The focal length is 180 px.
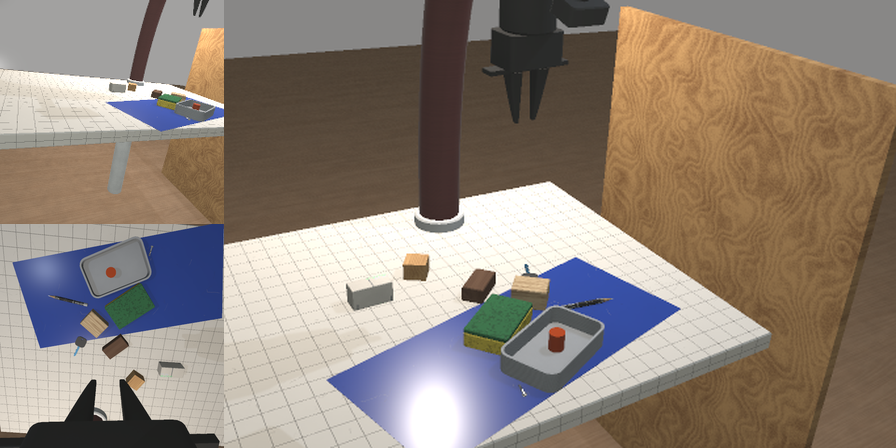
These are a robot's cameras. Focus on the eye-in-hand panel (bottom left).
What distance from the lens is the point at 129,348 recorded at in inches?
19.02

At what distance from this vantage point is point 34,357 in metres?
0.49

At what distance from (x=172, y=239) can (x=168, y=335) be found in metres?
0.23

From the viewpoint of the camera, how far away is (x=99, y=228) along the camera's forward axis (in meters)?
0.39

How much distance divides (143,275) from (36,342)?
12.73 inches

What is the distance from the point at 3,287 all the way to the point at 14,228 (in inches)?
5.22

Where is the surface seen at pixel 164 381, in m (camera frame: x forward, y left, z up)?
(0.518, -0.151, -0.132)

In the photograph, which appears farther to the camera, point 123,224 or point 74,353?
point 74,353

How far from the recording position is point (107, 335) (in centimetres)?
47.0

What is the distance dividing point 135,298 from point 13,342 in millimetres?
338

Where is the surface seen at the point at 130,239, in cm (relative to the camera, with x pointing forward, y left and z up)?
(37.0, -3.8, 20.1)

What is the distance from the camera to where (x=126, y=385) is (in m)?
0.15

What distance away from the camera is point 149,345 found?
1.575 ft

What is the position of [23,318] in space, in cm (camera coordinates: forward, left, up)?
(45.5, 22.4, 4.6)

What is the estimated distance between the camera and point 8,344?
1.569 feet

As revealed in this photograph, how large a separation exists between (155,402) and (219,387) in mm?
190

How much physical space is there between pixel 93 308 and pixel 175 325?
21.5cm

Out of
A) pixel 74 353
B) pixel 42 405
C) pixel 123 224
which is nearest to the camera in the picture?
pixel 123 224

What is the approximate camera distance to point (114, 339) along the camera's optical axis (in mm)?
462

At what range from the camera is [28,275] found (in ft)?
1.38

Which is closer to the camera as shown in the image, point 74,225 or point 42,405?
point 74,225

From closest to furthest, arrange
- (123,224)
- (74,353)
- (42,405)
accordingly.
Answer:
(123,224) < (74,353) < (42,405)
